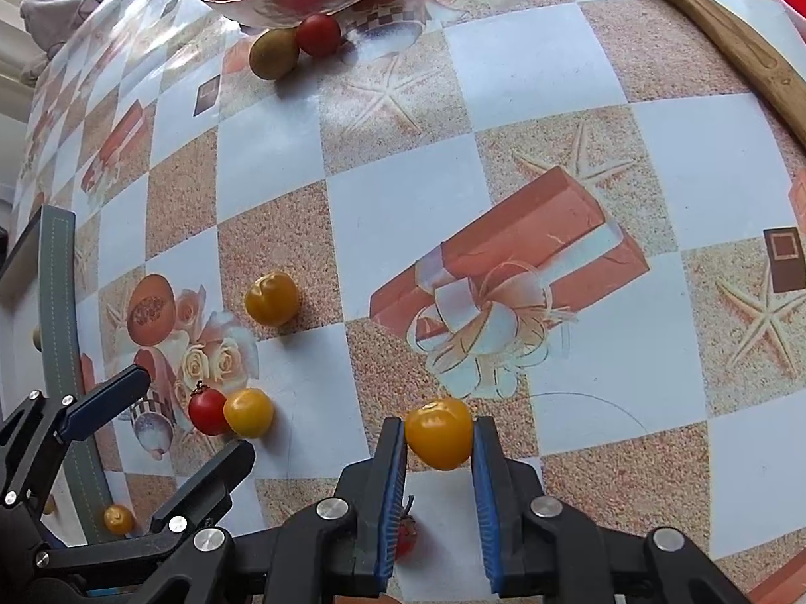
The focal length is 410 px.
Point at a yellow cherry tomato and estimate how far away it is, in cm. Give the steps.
Position in the image: (437, 427)
Endpoints: (438, 399), (438, 469)
Size in pixels = 469 - 399 = 70 px
Physical size ~ 2.1 cm
Distance = focal length * physical size / size in pixels = 410 * 2.1 / 70 = 12.3 cm
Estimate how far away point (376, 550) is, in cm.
7.0
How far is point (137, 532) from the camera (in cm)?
20.4
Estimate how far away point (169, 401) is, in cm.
19.0
